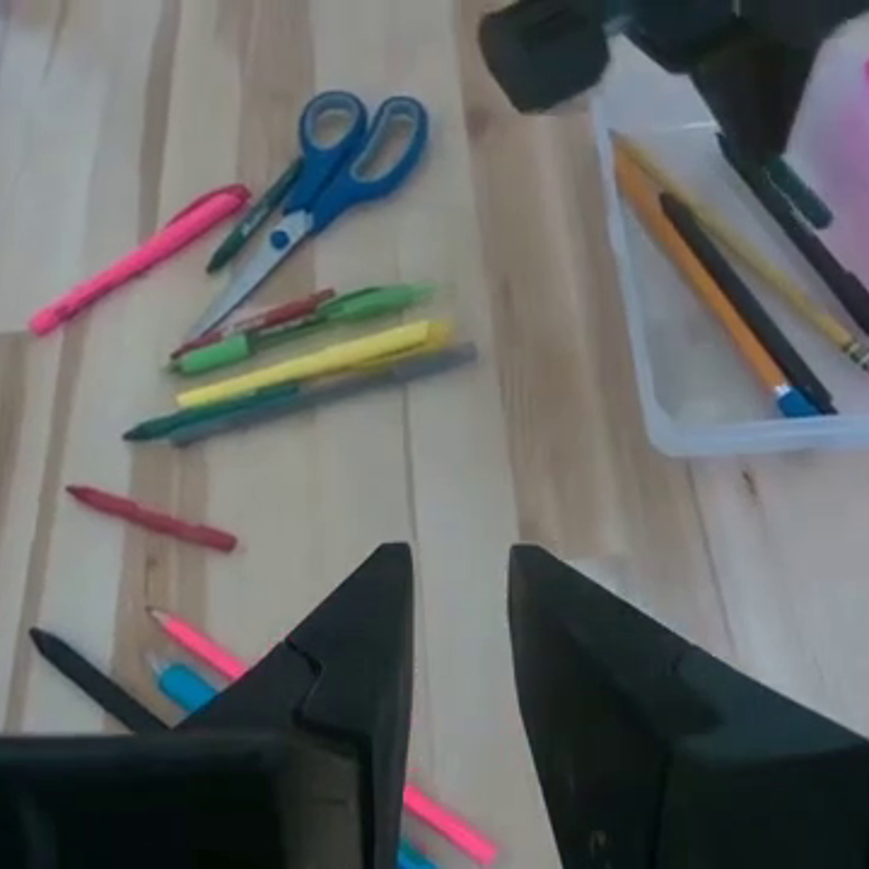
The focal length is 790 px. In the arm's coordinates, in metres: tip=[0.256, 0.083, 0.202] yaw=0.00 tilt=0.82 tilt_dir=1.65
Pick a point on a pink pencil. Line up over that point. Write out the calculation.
Pink pencil: at (445, 821)
Going straight down, the gripper lands at: (463, 736)
Offset right in the image ≈ -0.008 m
Offset up in the image ≈ -0.031 m
Image right, in the arm's axes = (cos(yaw), sin(yaw)) = (cos(0.00), sin(0.00)) = (1.000, 0.000)
Image up, in the arm's axes = (-sin(yaw), cos(yaw)) = (0.000, 1.000)
Move = offset right * image right + offset up * image up = -0.008 * (1.000, 0.000) + (-0.031) * (0.000, 1.000) = (-0.008, -0.031) m
New position = tip + move = (0.256, 0.083) + (-0.008, -0.031) = (0.248, 0.052) m
Length of the move = sqrt((-0.008)^2 + (-0.031)^2) = 0.032 m
Lined up before the move (within 0.02 m)? 0.032 >= 0.02, so no
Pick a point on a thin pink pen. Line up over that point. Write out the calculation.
Thin pink pen: at (225, 201)
Going straight down, the gripper lands at: (463, 736)
Offset right in the image ≈ -0.117 m
Offset up in the image ≈ 0.274 m
Image right, in the arm's axes = (cos(yaw), sin(yaw)) = (cos(0.00), sin(0.00)) = (1.000, 0.000)
Image up, in the arm's axes = (-sin(yaw), cos(yaw)) = (0.000, 1.000)
Move = offset right * image right + offset up * image up = -0.117 * (1.000, 0.000) + 0.274 * (0.000, 1.000) = (-0.117, 0.274) m
New position = tip + move = (0.256, 0.083) + (-0.117, 0.274) = (0.139, 0.357) m
Length of the move = sqrt((-0.117)^2 + 0.274^2) = 0.298 m
Lined up before the move (within 0.02 m)? 0.298 >= 0.02, so no
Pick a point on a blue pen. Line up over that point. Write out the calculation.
Blue pen: at (177, 689)
Going straight down, the gripper lands at: (463, 736)
Offset right in the image ≈ -0.115 m
Offset up in the image ≈ 0.018 m
Image right, in the arm's axes = (cos(yaw), sin(yaw)) = (cos(0.00), sin(0.00)) = (1.000, 0.000)
Image up, in the arm's axes = (-sin(yaw), cos(yaw)) = (0.000, 1.000)
Move = offset right * image right + offset up * image up = -0.115 * (1.000, 0.000) + 0.018 * (0.000, 1.000) = (-0.115, 0.018) m
New position = tip + move = (0.256, 0.083) + (-0.115, 0.018) = (0.141, 0.101) m
Length of the move = sqrt((-0.115)^2 + 0.018^2) = 0.116 m
Lined up before the move (within 0.02 m)? 0.116 >= 0.02, so no
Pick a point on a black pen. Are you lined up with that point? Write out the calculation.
Black pen: at (848, 288)
Going straight down, the gripper lands at: (463, 736)
Offset right in the image ≈ 0.186 m
Offset up in the image ≈ 0.190 m
Image right, in the arm's axes = (cos(yaw), sin(yaw)) = (cos(0.00), sin(0.00)) = (1.000, 0.000)
Image up, in the arm's axes = (-sin(yaw), cos(yaw)) = (0.000, 1.000)
Move = offset right * image right + offset up * image up = 0.186 * (1.000, 0.000) + 0.190 * (0.000, 1.000) = (0.186, 0.190) m
New position = tip + move = (0.256, 0.083) + (0.186, 0.190) = (0.442, 0.273) m
Length of the move = sqrt(0.186^2 + 0.190^2) = 0.266 m
Lined up (within 0.02 m)? 0.266 >= 0.02, so no
